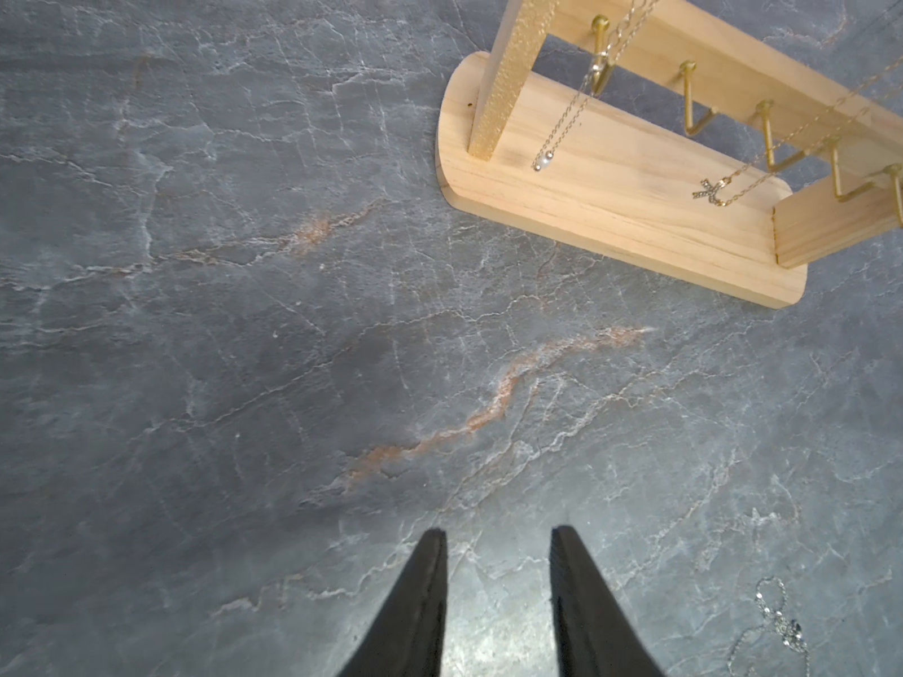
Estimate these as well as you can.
Aligning the TCP with the stand at (621, 192) requires a shift to the right.
Along the camera's viewing axis, the stand at (621, 192) is 22 centimetres out.
In the gripper frame, the vertical correction needed to align with the stand at (621, 192) is 6 centimetres up.
